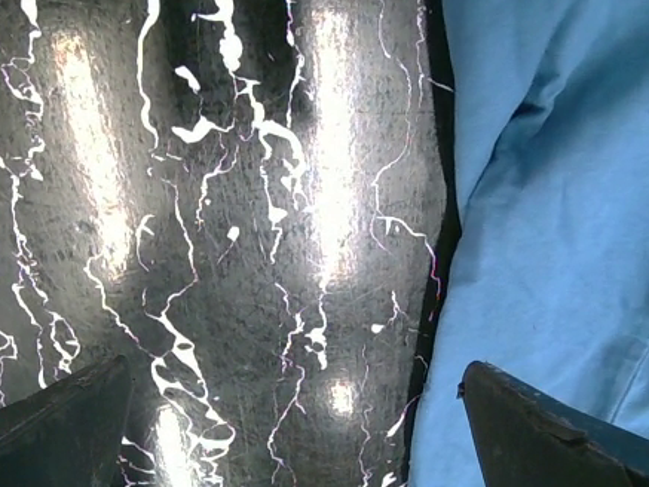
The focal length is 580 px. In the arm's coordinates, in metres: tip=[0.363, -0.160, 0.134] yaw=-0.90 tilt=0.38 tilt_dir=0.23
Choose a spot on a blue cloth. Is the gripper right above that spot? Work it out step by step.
Blue cloth: pixel (617, 266)
Going straight down, the gripper lands at: (256, 200)
Gap right in the picture ≈ 0.183 m
Gap up in the picture ≈ -0.043 m
Picture right, in the arm's axes = (cos(yaw), sin(yaw)) = (cos(-0.90), sin(-0.90)) = (0.622, -0.783)
Picture up, in the arm's axes = (-sin(yaw), cos(yaw)) = (0.783, 0.622)
Move = gap right × picture right + gap up × picture up = 0.183 × (0.622, -0.783) + (-0.043) × (0.783, 0.622) = (0.080, -0.170) m
New position = tip + move = (0.363, -0.160) + (0.080, -0.170) = (0.443, -0.330) m
Length of the move = √(0.080² + (-0.170)²) = 0.188 m
Lined up (within 0.02 m)? 0.188 ≥ 0.02, so no
